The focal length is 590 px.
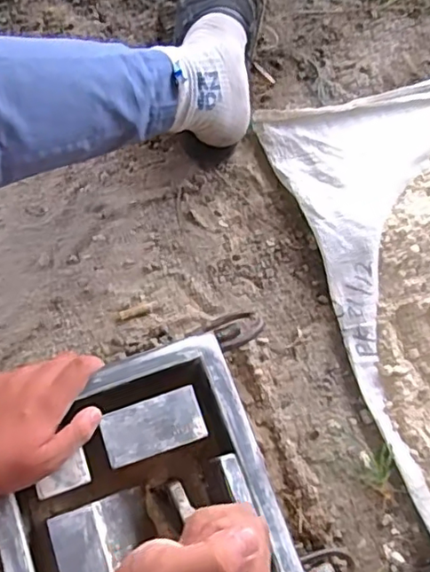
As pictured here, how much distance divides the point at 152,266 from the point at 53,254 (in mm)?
123

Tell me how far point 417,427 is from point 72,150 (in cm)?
49.1

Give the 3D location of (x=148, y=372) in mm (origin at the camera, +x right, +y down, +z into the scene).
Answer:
(-65, 81, 566)

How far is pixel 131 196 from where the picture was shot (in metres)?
0.738

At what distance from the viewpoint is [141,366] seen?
0.565 meters

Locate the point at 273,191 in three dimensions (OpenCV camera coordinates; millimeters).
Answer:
(73, -125, 772)

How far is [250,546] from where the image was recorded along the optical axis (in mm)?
352

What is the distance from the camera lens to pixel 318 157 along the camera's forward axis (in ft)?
2.523

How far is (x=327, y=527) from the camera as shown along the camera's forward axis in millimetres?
671

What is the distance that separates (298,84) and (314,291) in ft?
0.971

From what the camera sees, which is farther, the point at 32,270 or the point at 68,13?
the point at 68,13

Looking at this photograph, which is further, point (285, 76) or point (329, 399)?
point (285, 76)

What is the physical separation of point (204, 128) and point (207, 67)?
0.233 ft

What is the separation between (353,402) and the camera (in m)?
0.717

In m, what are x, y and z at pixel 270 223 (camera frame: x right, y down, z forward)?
(0.068, -0.083, 0.758)

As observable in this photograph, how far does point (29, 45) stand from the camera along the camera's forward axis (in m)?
0.498

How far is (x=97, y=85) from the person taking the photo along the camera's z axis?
21.30 inches

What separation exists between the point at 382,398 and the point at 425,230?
0.207 metres

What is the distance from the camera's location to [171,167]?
0.759 m

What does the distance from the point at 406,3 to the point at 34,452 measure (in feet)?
2.632
